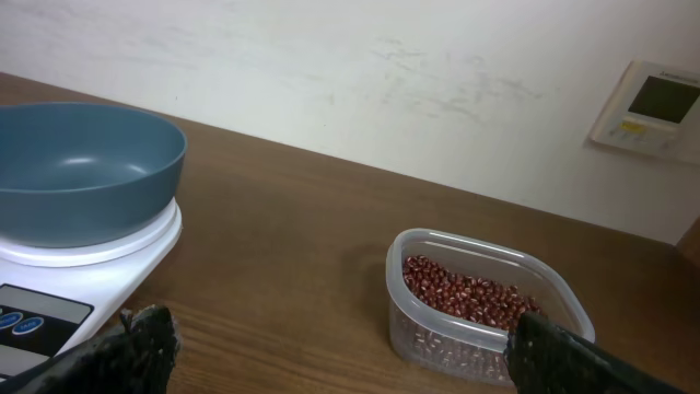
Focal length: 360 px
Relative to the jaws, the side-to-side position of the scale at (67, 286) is 21 centimeters to the left.
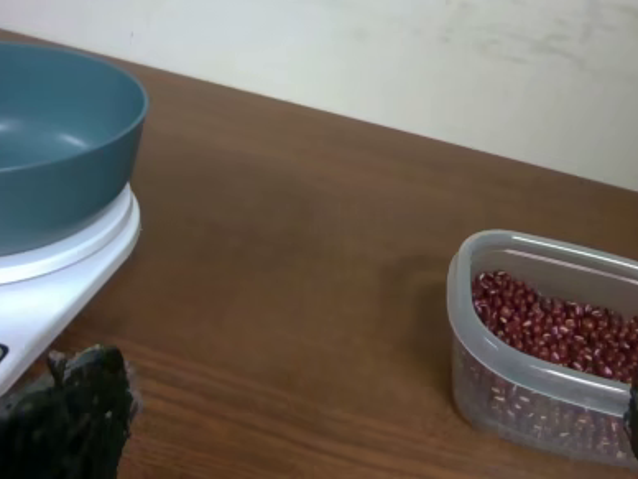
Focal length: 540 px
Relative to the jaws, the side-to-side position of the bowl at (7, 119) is 26 centimeters to the left.
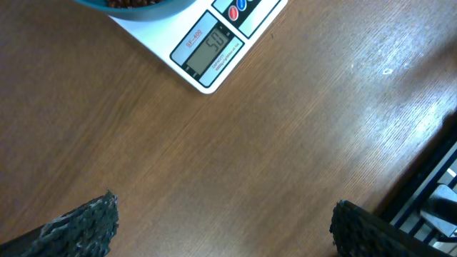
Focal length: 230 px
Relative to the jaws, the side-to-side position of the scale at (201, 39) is 3 centimeters to the left.
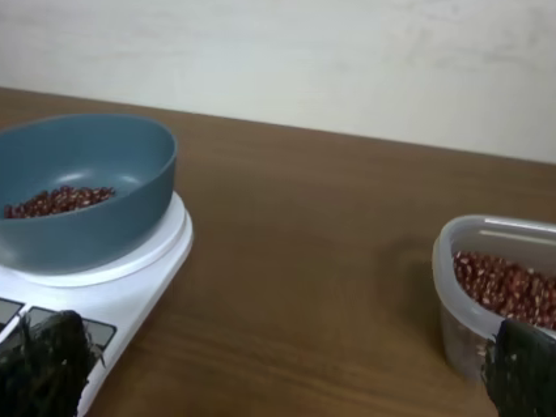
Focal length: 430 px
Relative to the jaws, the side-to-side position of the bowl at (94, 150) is 19 centimeters to the left.
